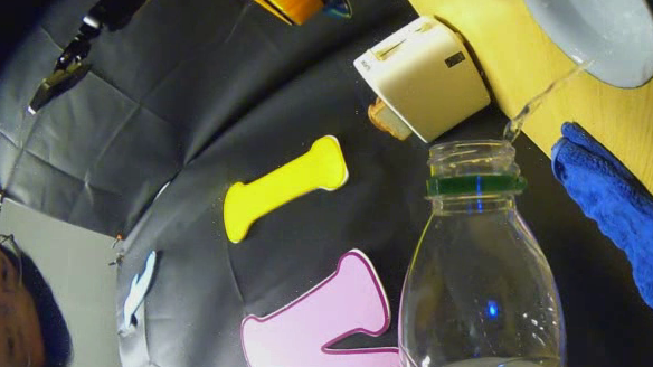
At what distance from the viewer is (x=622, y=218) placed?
25.8 centimetres

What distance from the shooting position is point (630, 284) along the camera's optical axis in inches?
11.39

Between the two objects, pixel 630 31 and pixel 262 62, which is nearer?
pixel 630 31

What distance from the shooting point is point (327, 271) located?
54.2 centimetres

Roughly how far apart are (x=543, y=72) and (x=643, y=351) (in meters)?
0.375

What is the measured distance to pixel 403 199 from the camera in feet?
1.713

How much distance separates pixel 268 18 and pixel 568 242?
26.17 inches

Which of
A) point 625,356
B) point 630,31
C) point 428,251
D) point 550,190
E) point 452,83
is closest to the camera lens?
point 630,31

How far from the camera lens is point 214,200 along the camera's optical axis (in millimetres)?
827

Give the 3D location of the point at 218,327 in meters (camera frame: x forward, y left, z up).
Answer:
(0.641, 0.237, -0.291)

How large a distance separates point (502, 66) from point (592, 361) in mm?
422

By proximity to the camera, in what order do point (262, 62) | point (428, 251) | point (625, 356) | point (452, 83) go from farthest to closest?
point (262, 62) > point (452, 83) > point (625, 356) > point (428, 251)

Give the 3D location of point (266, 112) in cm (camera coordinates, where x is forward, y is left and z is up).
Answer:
(75.6, 13.8, 17.1)

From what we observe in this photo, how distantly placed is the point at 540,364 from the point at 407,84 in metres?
0.486

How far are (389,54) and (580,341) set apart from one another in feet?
1.678

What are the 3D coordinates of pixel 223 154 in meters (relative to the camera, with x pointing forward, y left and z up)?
(0.809, 0.244, 0.081)

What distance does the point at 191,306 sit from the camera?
733 mm

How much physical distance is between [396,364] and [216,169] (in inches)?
24.43

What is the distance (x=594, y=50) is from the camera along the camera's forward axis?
8.9cm

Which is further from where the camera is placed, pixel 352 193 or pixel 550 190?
pixel 352 193

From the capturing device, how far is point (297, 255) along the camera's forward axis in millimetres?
601

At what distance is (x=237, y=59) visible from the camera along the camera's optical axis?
2.221 feet
